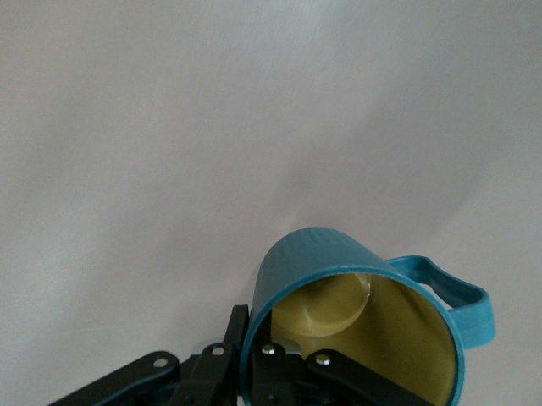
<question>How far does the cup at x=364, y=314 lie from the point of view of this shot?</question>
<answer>0.193 meters</answer>
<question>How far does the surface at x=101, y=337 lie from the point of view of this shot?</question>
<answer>0.273 meters</answer>
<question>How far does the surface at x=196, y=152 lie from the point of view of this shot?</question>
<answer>0.239 meters</answer>
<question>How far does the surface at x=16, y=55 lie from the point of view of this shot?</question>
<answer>0.223 meters</answer>
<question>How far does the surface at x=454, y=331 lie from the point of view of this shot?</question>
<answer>0.121 meters</answer>
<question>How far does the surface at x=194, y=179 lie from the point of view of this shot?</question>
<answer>0.244 meters</answer>
